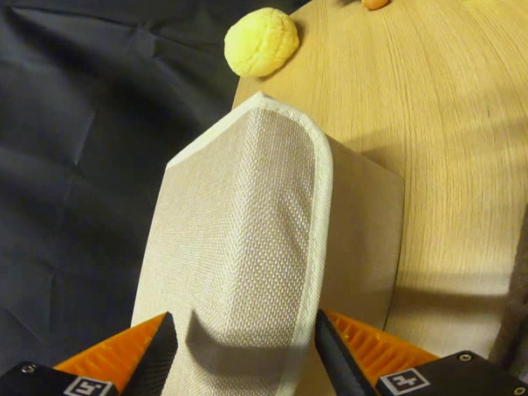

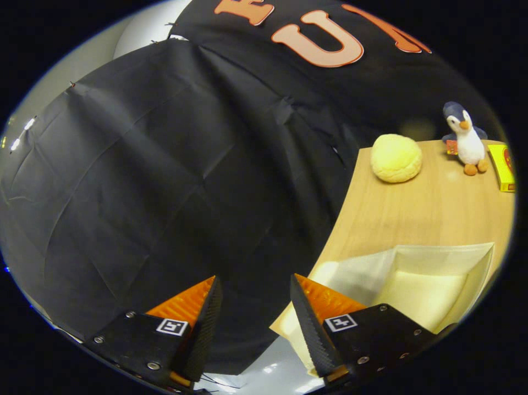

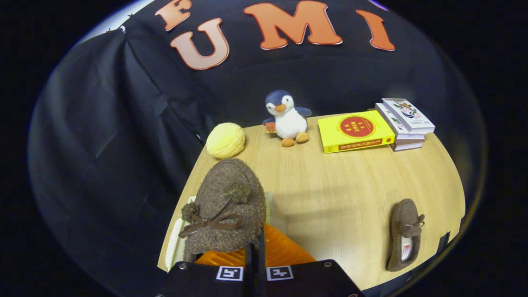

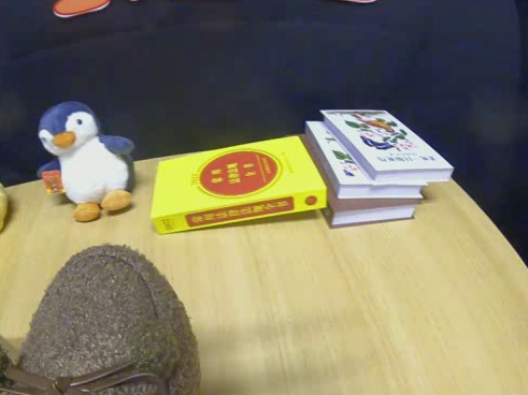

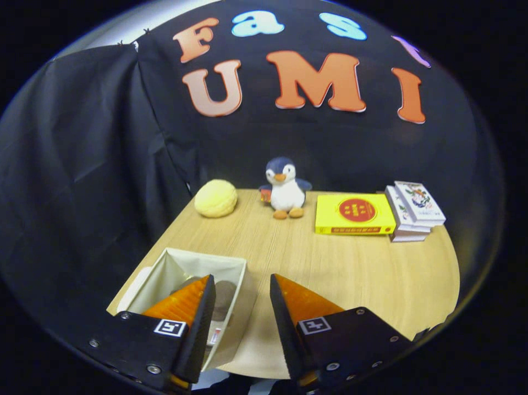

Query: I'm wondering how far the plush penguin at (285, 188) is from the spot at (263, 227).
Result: 17.0 centimeters
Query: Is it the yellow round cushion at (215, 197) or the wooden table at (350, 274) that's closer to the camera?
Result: the wooden table
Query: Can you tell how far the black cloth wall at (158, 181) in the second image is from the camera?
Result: 57.3 centimeters
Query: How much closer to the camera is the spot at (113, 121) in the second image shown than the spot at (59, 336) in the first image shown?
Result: 18.4 centimeters
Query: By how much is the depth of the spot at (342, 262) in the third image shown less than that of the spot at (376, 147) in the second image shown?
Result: 23.3 centimeters
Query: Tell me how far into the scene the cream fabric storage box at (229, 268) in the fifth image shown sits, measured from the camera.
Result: 31.3 centimeters
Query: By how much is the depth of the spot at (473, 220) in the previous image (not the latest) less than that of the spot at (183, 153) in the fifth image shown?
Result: 42.7 centimeters
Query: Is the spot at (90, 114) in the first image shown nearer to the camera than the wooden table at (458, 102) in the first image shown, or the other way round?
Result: the wooden table at (458, 102) in the first image shown
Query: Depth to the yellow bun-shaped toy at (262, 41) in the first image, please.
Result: 44.1 centimeters
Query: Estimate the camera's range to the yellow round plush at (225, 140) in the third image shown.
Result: 58.4 centimeters
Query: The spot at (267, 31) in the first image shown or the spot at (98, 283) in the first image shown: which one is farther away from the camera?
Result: the spot at (98, 283) in the first image shown
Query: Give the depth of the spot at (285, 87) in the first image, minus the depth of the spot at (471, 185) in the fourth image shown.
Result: -48.7 centimeters
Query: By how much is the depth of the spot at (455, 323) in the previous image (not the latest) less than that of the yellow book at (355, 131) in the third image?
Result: 8.5 centimeters
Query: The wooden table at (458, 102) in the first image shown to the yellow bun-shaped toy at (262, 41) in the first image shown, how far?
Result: 36.2 centimeters
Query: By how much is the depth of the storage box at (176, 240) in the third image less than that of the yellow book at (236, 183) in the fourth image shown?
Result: 32.8 centimeters
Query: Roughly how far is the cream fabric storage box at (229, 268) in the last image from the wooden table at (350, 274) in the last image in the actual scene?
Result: 32.6 centimeters
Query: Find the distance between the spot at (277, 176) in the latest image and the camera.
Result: 58.1 centimeters
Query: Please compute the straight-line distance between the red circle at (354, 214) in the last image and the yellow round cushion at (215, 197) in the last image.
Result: 48.1 centimeters
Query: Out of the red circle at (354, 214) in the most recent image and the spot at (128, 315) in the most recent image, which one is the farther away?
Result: the red circle at (354, 214) in the most recent image
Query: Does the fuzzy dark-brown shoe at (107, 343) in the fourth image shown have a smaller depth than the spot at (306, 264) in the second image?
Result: yes
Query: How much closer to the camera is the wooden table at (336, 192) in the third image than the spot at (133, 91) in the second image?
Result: 9.1 centimeters
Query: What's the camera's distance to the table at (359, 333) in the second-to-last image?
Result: 38.8 centimeters
